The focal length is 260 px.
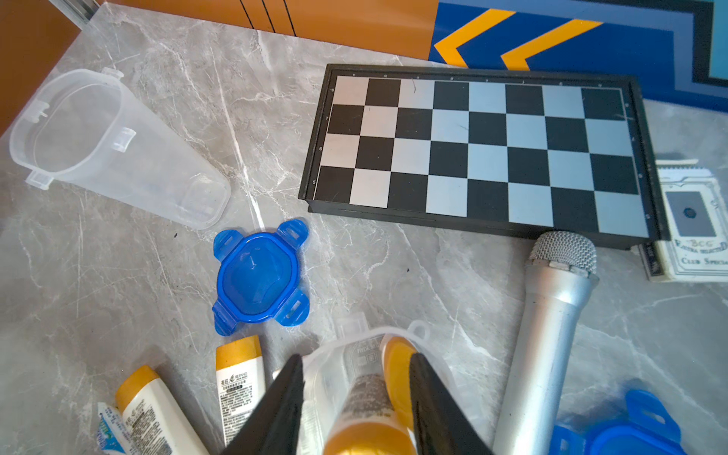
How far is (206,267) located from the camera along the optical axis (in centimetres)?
27.8

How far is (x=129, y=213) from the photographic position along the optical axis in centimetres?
30.9

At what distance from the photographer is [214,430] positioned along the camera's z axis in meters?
0.233

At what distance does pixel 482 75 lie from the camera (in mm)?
269

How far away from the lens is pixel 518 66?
0.322 metres

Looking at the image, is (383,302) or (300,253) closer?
(383,302)

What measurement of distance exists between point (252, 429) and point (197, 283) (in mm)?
257

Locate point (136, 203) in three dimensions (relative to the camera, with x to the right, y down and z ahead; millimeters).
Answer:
(-182, -14, 211)

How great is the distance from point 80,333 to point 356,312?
0.297 meters

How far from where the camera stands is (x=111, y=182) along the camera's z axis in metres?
0.179

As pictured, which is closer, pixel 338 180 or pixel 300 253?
pixel 338 180

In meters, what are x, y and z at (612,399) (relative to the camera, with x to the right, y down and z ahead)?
(0.212, 0.137, 0.211)

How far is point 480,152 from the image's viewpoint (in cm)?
24.4

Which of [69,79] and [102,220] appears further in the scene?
[102,220]

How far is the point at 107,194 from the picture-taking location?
0.190 metres

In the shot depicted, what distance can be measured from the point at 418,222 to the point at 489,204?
6.6 cm

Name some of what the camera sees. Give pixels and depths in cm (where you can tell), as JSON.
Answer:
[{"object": "chessboard", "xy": [481, 150], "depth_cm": 24.5}, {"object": "silver microphone", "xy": [551, 314], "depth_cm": 20.0}, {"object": "yellow cap", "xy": [369, 440]}, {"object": "clear cup", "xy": [338, 354]}, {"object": "card box", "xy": [693, 225]}]

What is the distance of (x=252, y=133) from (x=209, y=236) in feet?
0.425
